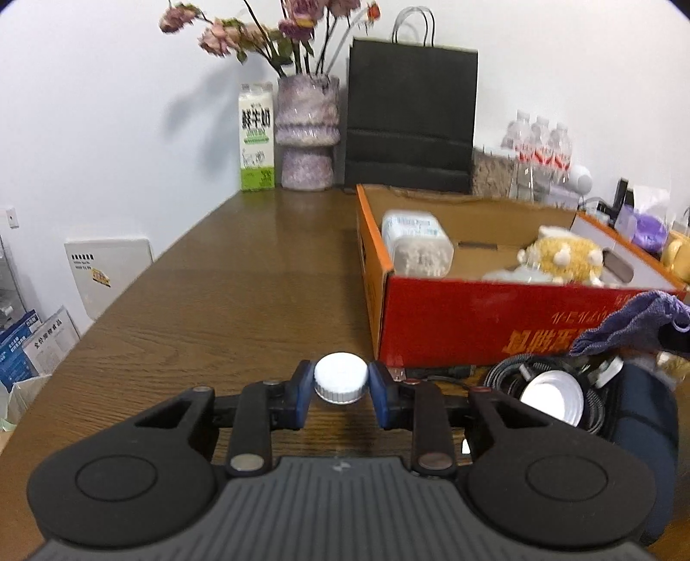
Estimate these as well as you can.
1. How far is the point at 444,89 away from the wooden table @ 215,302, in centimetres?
55.9
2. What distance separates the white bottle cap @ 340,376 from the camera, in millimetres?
139
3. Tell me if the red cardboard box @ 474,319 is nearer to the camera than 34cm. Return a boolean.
True
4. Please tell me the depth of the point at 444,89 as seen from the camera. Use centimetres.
51.5
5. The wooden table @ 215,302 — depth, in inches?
10.8
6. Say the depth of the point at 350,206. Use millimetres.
541
